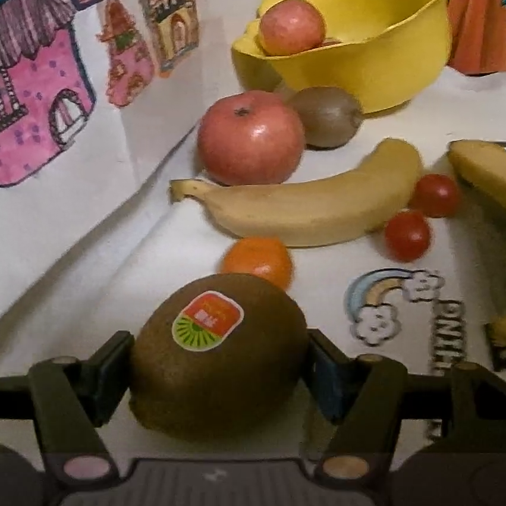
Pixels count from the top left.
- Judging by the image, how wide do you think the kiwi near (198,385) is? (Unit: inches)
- 2.1 in
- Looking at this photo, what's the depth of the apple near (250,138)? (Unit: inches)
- 10.4 in
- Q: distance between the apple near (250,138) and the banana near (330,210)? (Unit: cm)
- 7.4 cm
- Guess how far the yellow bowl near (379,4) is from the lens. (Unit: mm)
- 415 mm
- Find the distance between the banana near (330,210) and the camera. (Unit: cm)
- 22.1 cm
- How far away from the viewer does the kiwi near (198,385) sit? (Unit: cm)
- 12.1 cm
